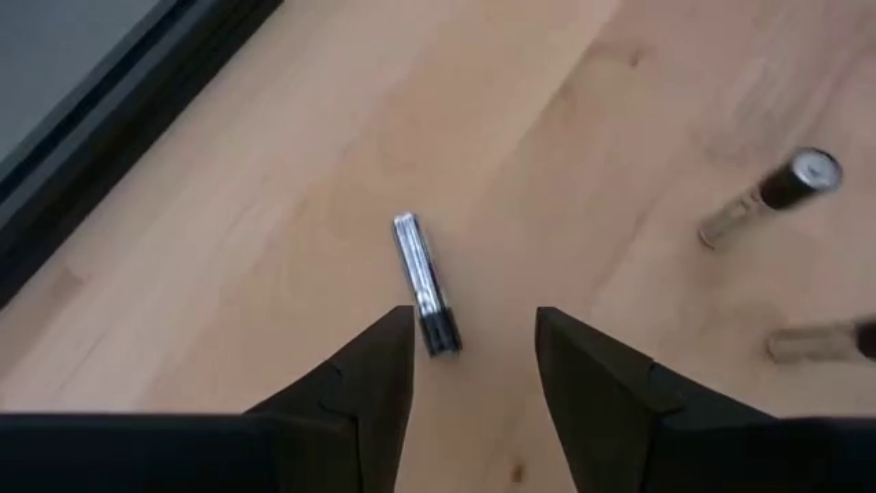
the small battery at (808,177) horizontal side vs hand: right
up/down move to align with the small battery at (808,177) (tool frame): up: 3.9 centimetres
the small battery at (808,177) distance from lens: 9.2 centimetres
